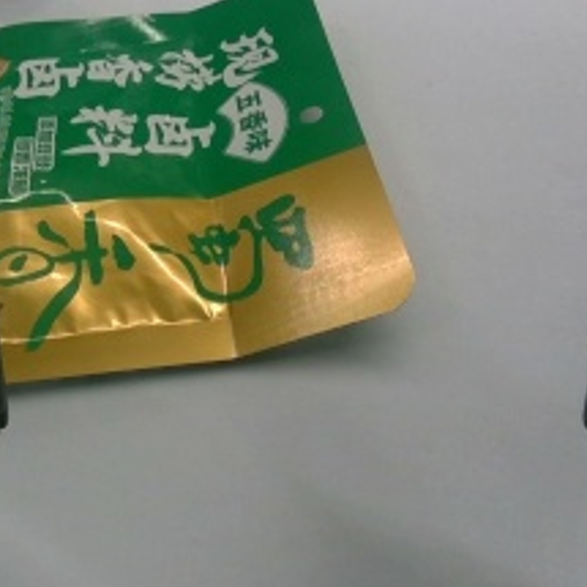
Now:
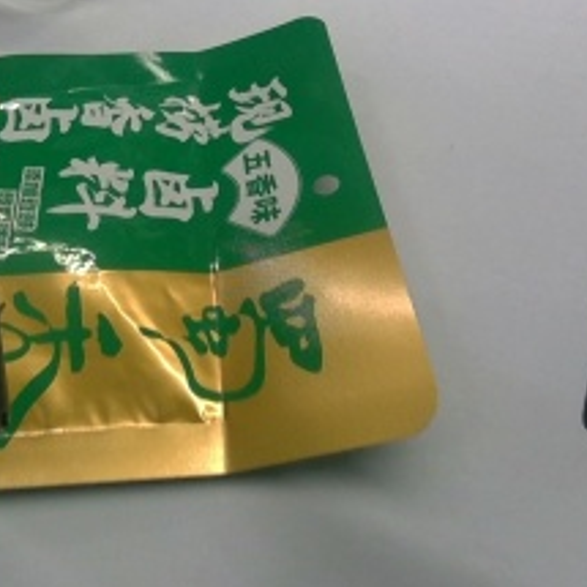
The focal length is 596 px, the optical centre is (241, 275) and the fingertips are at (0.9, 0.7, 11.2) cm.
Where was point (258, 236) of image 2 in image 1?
[251, 163]
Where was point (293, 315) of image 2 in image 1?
[286, 225]
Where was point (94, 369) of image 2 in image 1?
[112, 281]
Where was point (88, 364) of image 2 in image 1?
[106, 277]
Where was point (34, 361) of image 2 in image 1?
[58, 278]
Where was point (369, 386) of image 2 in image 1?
[355, 276]
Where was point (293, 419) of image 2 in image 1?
[288, 309]
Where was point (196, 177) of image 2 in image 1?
[194, 119]
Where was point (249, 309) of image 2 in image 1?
[247, 224]
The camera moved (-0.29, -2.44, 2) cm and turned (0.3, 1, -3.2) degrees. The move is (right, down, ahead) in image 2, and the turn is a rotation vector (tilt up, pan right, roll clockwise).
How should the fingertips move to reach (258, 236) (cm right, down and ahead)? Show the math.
Same point in image 1: (251, 163)
Lens distortion: small
Corrected for the turn = (251, 163) rotated by (-0.3, -1, 3.2) degrees = (247, 167)
Shift in y = 167 − 236 = -69 px
Pixels from centre = 167 − 275 = -108 px
Depth = (focal length × move down − pixels from centre × move ahead) ÷ shift = (596 × (-2.44) − (-108) × 2) ÷ (-69) = (-1454.24 − (-216)) ÷ (-69) = -1238.24 ÷ (-69) = 17.9 cm
Right of the camera = (x − centre x) × depth ÷ focal length = (258 − 241) × 17.9 ÷ 596 = 0.5 cm
Down from the camera = (y − centre y) × depth ÷ focal length = (236 − 275) × 17.9 ÷ 596 = -1.2 cm
From the fingertips = (right, down, depth) − fingertips = (0.5, -1.2, 17.9) − (0.9, 0.7, 11.2) = (-0.4, -1.9, 6.7) cm
Between the fingers? no
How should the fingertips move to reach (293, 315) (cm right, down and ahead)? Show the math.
Same point in image 1: (286, 225)
Lens distortion: small
Corrected for the turn = (286, 225) rotated by (-0.3, -1, 3.2) degrees = (278, 230)
Shift in y = 230 − 315 = -85 px
Pixels from centre = 230 − 275 = -45 px
Depth = (focal length × move down − pixels from centre × move ahead) ÷ shift = (596 × (-2.44) − (-45) × 2) ÷ (-85) = (-1454.24 − (-90)) ÷ (-85) = -1364.24 ÷ (-85) = 16.0 cm
Right of the camera = (x − centre x) × depth ÷ focal length = (293 − 241) × 16.0 ÷ 596 = 1.4 cm
Down from the camera = (y − centre y) × depth ÷ focal length = (315 − 275) × 16.0 ÷ 596 = 1.1 cm
From the fingertips = (right, down, depth) − fingertips = (1.4, 1.1, 16.0) − (0.9, 0.7, 11.2) = (0.5, 0.4, 4.8) cm
Between the fingers? no
